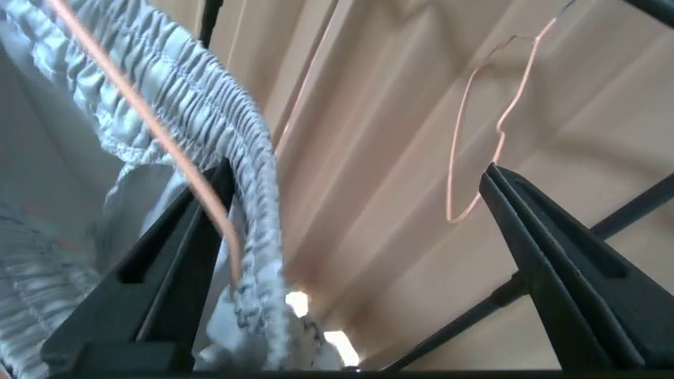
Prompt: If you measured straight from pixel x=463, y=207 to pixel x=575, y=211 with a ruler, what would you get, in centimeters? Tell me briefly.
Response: Measured in 3D, the distance from pixel x=463, y=207 to pixel x=575, y=211 is 18.8 centimeters.

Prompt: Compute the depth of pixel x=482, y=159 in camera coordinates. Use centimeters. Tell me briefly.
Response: Along the camera's viewing axis, pixel x=482, y=159 is 62.5 centimeters out.

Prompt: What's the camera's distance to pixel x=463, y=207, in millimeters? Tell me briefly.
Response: Pixel x=463, y=207 is at a depth of 687 millimeters.

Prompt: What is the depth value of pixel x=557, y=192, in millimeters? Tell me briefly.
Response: Pixel x=557, y=192 appears at a camera distance of 573 millimeters.

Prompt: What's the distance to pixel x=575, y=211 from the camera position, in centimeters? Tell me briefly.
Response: Measured from the camera, pixel x=575, y=211 is 56.5 centimeters away.

